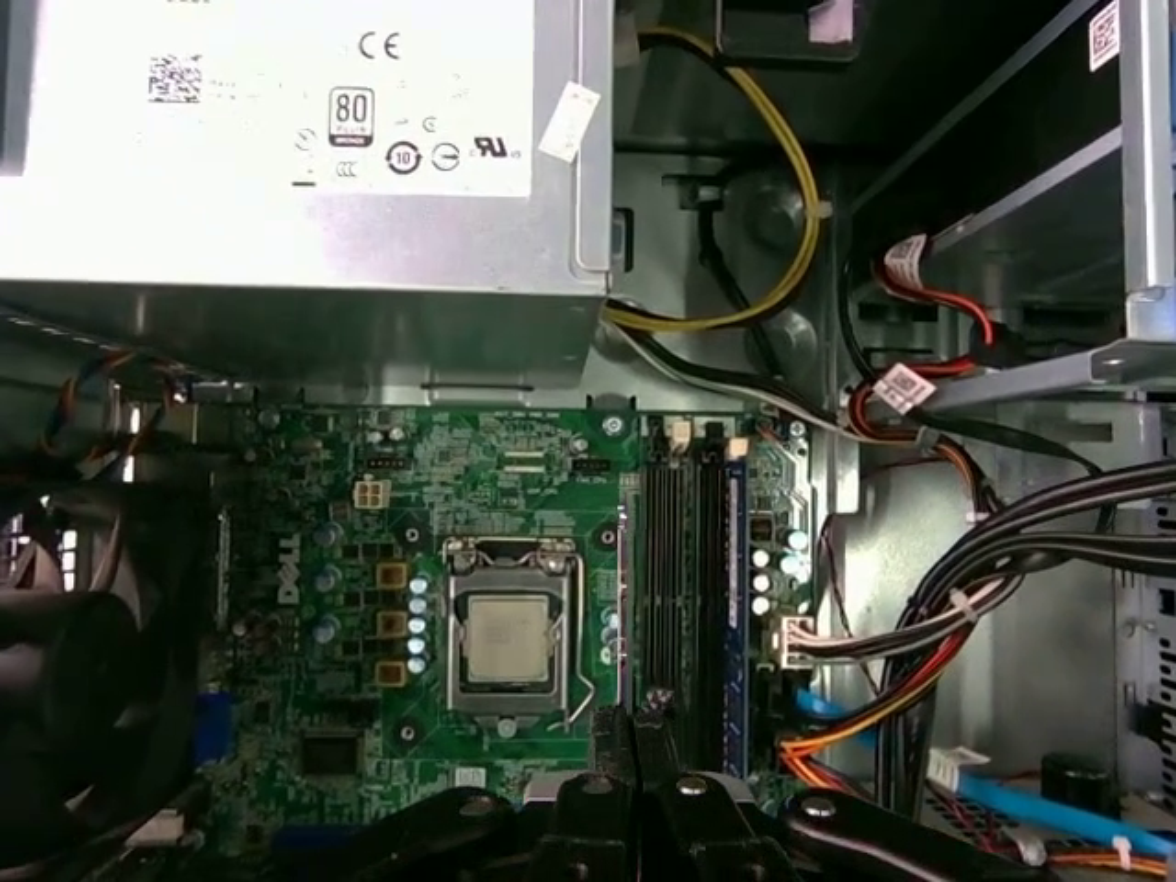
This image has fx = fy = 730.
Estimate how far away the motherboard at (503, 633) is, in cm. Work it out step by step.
Actual span ≈ 21.0 cm
Endpoints: (216, 628), (776, 639)
Span in pixels = √((776 - 216)² + (639 - 628)²) = 560 px
Distance from the camera = focal length × actual span / span in pixels = 730 × 21.0 / 560 = 27.4 cm
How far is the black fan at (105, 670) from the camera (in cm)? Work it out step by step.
Actual span ≈ 8.9 cm
Endpoints: (105, 484), (105, 838)
Span in pixels = 838 - 484 = 354 px
Distance from the camera = focal length × actual span / span in pixels = 730 × 8.9 / 354 = 18.4 cm
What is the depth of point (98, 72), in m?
0.140
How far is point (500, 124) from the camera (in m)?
0.143
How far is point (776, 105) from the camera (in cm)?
25.6
